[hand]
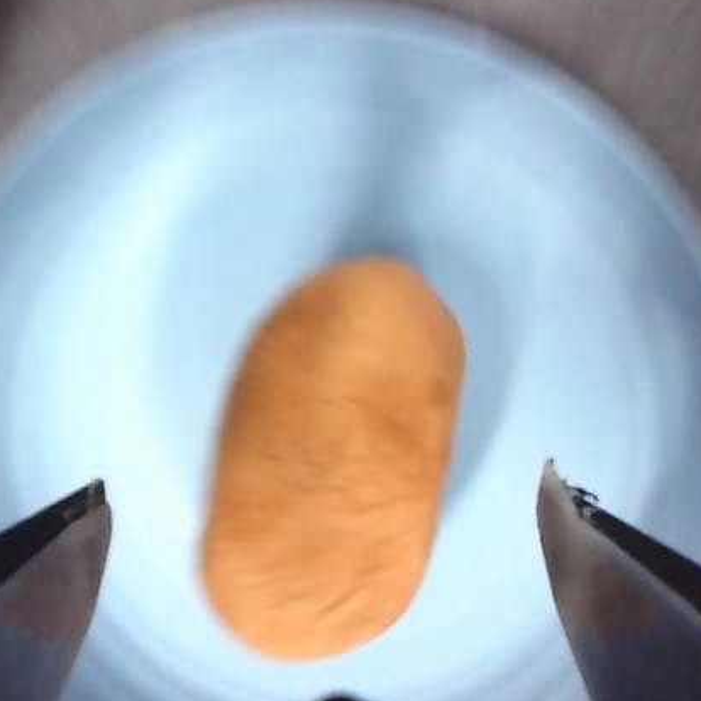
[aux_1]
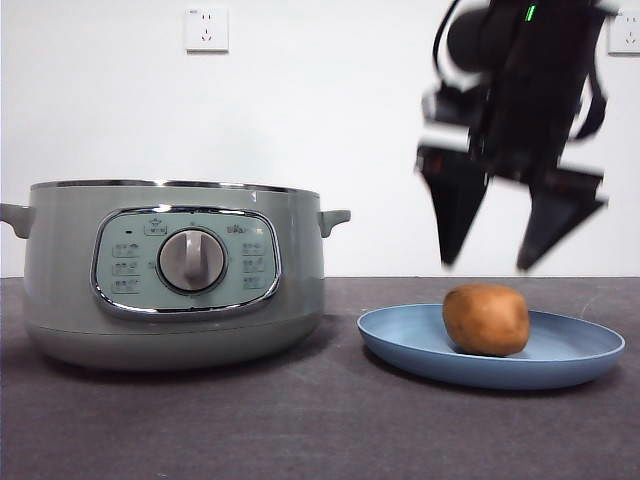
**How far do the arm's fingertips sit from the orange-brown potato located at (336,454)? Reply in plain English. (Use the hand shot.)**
Distance from the claw tips to the orange-brown potato located at (336,454) is estimated at 1.7 centimetres.

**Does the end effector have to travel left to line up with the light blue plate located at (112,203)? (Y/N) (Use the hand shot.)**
Y.

